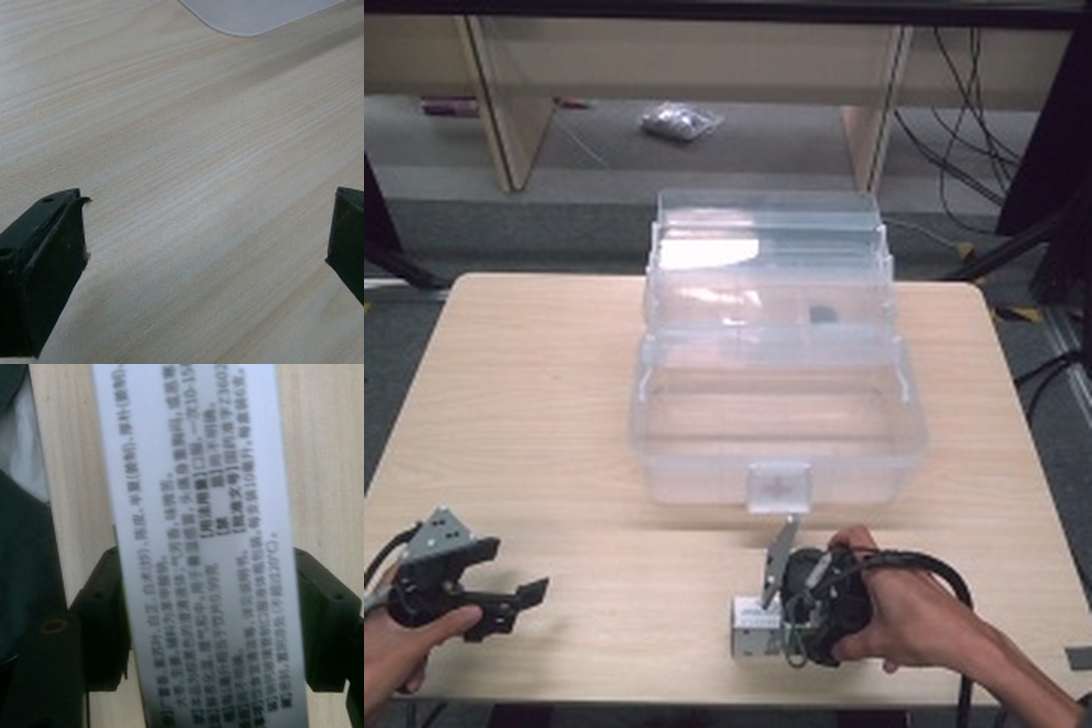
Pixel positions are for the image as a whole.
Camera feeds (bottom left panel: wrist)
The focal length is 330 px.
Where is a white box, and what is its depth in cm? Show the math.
Location: (196, 516)
Edges: (118, 554), (292, 536)
Size in the image = √((292 − 118)² + (554 − 536)²) = 175 px
True size ≈ 2.4 cm
Distance from the camera = focal length × true size ÷ size in the image = 330 × 2.4 ÷ 175 = 4.5 cm
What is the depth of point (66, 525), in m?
0.141
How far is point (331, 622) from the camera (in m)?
0.073
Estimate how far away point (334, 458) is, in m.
0.139
